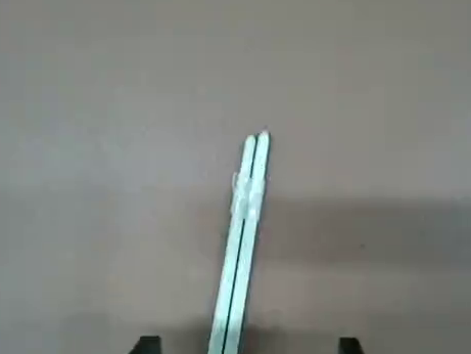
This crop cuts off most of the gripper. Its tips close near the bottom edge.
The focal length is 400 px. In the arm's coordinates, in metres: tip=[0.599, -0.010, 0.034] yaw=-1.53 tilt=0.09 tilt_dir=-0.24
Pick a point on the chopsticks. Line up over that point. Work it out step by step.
Chopsticks: pixel (238, 267)
Going straight down, the gripper lands at: (254, 324)
Error right in the picture: about -0.008 m
Error up in the picture: about 0.028 m
Picture right, in the arm's axes = (cos(yaw), sin(yaw)) = (cos(-1.53), sin(-1.53)) = (0.041, -0.999)
Picture up, in the arm's axes = (-sin(yaw), cos(yaw)) = (0.999, 0.041)
Move = error right * picture right + error up * picture up = -0.008 * (0.041, -0.999) + 0.028 * (0.999, 0.041) = (0.028, 0.009) m
New position = tip + move = (0.599, -0.010) + (0.028, 0.009) = (0.627, -0.001) m
Distance to move = sqrt(0.028^2 + 0.009^2) = 0.029 m
Already lined up (within 0.02 m)? 0.029 >= 0.02, so no
